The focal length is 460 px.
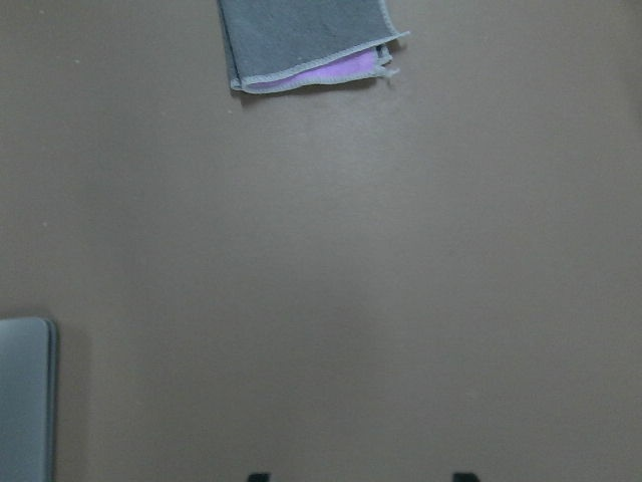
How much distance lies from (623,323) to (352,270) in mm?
187

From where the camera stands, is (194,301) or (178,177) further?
(178,177)

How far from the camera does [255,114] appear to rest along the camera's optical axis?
349 mm

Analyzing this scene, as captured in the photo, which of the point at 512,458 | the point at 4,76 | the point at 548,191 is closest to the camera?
the point at 512,458

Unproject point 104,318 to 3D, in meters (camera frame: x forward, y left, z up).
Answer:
(0.313, 0.147, -0.054)

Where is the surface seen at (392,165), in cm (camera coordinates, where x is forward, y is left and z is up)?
(34.0, -5.2, 5.4)

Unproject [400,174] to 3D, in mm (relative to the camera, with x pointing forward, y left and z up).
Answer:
(338, -57, 48)

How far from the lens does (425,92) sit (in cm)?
35.4

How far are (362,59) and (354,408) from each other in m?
0.25

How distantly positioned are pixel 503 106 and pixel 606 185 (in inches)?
3.69

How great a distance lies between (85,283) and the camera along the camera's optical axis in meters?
0.32

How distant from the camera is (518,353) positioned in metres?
0.31

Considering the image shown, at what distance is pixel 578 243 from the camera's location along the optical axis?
1.070 feet

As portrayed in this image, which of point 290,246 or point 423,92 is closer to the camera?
point 290,246

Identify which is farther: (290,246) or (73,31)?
(73,31)

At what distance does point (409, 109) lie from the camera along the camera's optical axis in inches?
13.79

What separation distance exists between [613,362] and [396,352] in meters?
0.14

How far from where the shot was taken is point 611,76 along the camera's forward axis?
14.06 inches

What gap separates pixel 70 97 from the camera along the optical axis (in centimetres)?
35.2

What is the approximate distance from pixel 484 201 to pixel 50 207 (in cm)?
31.1

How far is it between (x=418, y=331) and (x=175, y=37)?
0.953 feet

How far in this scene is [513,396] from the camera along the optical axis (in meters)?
0.30

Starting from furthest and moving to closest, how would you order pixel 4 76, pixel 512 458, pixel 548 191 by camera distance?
pixel 4 76 > pixel 548 191 > pixel 512 458
